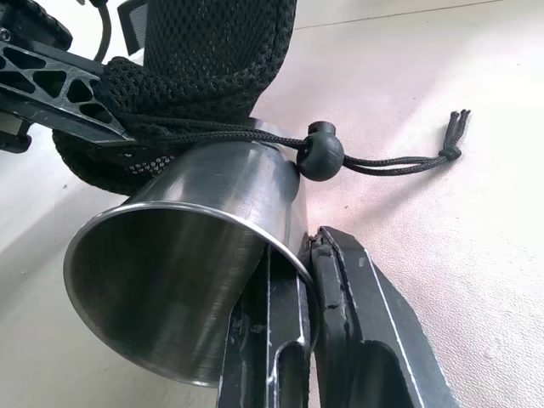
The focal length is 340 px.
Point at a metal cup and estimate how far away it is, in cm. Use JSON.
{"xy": [159, 268], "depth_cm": 10.7}
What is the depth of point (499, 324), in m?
0.10
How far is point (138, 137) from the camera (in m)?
0.11
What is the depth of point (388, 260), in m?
0.12
